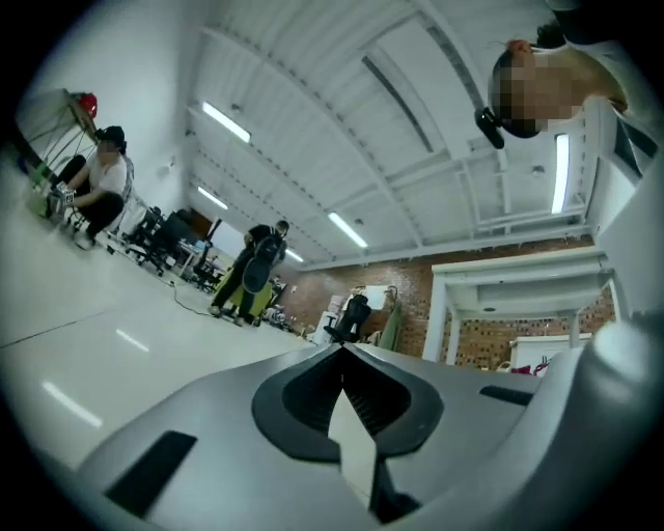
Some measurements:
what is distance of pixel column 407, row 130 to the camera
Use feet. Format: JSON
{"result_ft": 5.4}

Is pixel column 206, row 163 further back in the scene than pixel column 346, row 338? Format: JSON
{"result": true}

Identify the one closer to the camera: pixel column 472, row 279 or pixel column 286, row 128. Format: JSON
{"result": "pixel column 472, row 279"}

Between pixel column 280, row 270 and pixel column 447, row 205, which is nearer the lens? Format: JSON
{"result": "pixel column 447, row 205"}

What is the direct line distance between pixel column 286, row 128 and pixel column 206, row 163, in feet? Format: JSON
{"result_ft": 10.3}

